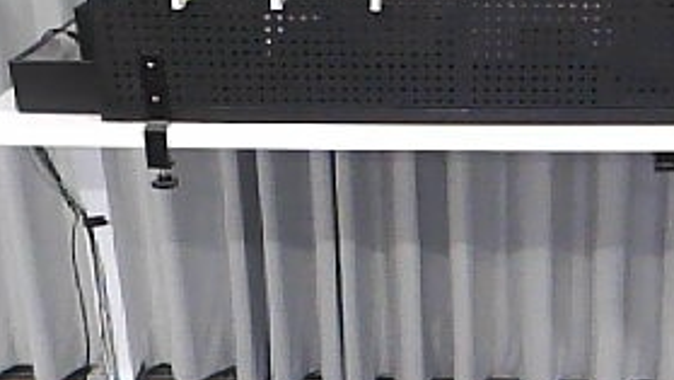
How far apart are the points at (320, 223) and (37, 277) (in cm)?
63.9
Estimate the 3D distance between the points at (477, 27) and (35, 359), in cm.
158.2
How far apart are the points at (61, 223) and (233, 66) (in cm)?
116.3
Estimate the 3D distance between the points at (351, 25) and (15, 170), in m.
1.214
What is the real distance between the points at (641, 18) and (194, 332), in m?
1.390
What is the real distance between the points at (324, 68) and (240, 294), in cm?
100.7
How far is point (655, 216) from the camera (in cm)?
239.9
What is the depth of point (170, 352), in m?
2.623
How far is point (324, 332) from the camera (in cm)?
251.8
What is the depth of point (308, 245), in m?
2.473
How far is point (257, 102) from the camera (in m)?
1.567
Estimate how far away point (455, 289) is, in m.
2.478
